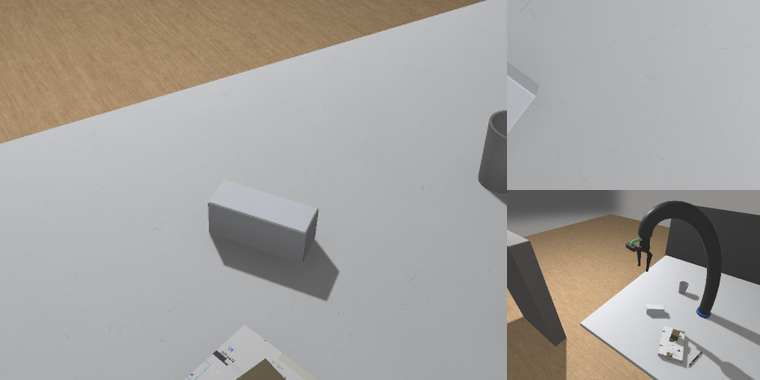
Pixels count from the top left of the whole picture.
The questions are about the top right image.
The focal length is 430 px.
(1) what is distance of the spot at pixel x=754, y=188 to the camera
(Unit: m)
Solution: 0.517
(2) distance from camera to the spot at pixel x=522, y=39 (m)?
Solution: 0.438
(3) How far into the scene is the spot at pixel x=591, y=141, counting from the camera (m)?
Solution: 0.477
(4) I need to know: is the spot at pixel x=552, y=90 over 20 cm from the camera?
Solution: yep
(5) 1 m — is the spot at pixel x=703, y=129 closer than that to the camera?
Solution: yep
